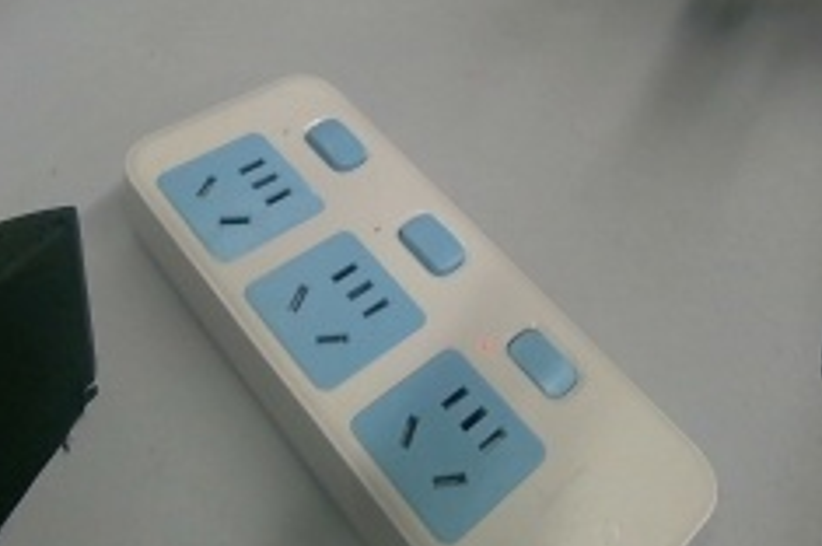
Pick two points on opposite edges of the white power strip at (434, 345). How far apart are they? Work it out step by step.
Actual size ≈ 7.3 cm
Edges: (312, 468), (512, 267)
Size in pixels = √((512 − 312)² + (468 − 267)²) = 284 px
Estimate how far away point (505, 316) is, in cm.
19.6
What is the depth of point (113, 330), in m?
0.208
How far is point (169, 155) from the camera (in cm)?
21.2
